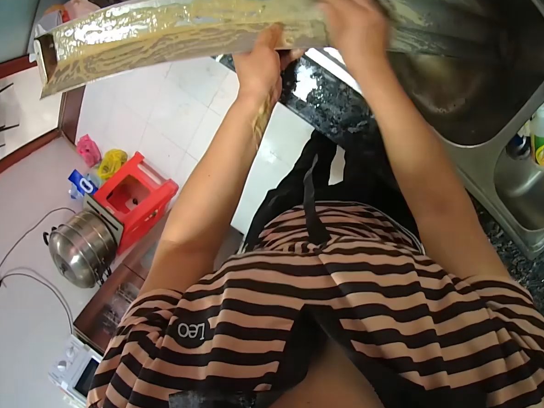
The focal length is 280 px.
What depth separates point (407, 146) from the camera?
32.6cm

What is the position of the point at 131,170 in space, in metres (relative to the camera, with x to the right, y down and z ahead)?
(-0.837, -0.184, 1.514)

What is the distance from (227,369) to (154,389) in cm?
6.0

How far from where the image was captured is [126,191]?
1773 millimetres

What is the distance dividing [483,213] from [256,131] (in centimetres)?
46.1

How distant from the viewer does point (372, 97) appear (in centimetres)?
34.3

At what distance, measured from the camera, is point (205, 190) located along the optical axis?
33.9 cm

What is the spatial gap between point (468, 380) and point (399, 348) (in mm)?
55

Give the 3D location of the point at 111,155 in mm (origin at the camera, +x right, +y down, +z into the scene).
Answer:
(-1062, -293, 1614)

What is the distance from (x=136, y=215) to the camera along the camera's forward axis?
4.535 ft

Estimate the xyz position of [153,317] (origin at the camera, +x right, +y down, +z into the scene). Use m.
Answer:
(-0.109, 0.102, 0.224)

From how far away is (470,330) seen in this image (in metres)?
0.146

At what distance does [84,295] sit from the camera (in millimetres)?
1149

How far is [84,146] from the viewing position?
5.717 ft

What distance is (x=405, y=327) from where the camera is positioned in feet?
0.541
